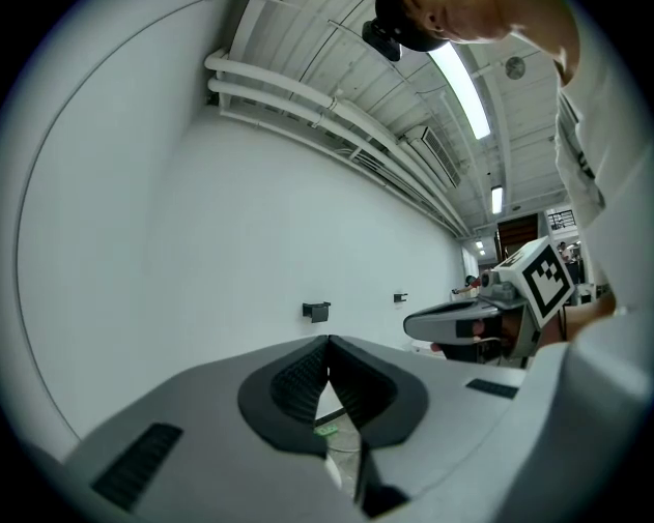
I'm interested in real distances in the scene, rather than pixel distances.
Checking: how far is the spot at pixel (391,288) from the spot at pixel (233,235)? 1.58 m
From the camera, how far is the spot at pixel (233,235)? 0.89 m
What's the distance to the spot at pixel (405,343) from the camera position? 1.71 m
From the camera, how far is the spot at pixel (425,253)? 2.31 m
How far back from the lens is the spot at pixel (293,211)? 1.14 m
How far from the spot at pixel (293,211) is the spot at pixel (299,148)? 0.68 m
